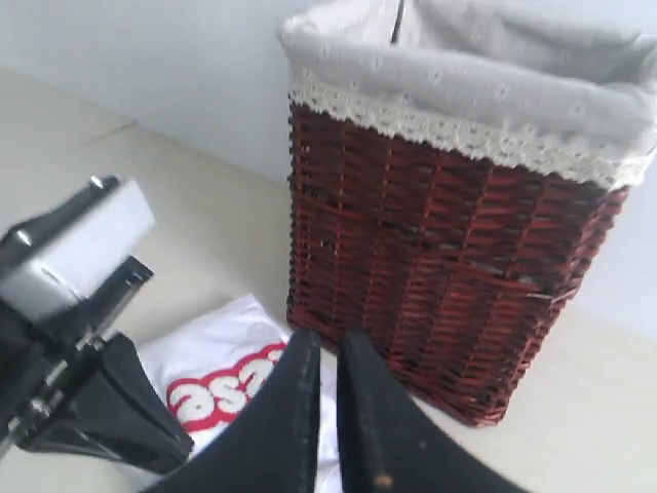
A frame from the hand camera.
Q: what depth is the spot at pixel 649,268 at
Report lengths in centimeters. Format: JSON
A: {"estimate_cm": 63}
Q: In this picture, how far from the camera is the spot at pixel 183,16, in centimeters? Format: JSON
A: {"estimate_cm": 85}
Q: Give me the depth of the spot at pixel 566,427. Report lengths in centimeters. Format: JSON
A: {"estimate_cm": 56}
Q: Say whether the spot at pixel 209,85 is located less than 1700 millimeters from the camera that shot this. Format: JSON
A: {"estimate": true}
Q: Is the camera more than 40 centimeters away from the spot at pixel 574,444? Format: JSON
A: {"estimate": true}
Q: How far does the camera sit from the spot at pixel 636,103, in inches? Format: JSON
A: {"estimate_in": 12}
